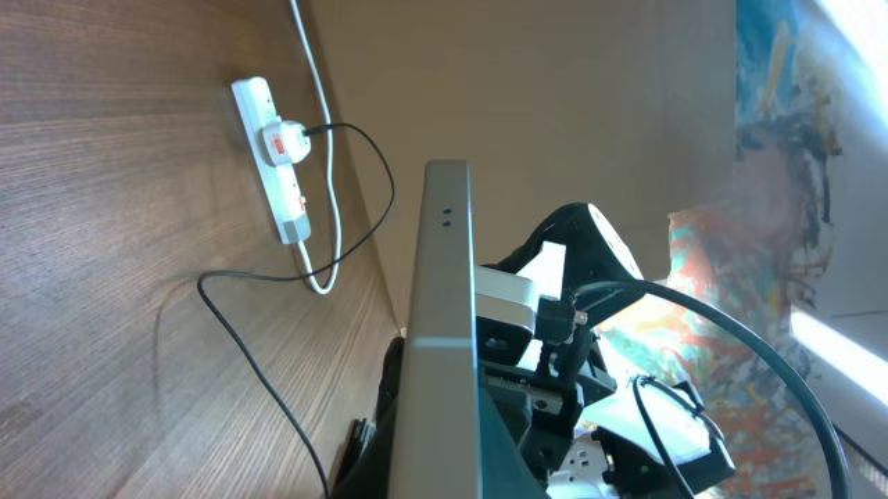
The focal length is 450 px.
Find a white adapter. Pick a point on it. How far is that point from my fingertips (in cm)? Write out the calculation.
Where the fingertips would meet: at (440, 409), depth ≈ 9.5 cm
White adapter: at (279, 143), depth ≈ 51.3 cm
Ahead = object depth - fingertip depth = 51.3 - 9.5 = 41.8 cm
Right of the fingertips ≈ -18.8 cm
Down from the fingertips ≈ -15.6 cm
Distance = √(ahead² + right² + down²) = √(41.8² + (-18.8)² + (-15.6)²) = 48.4 cm
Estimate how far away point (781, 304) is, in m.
2.715
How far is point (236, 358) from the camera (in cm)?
43.4
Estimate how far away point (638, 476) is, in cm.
46.0
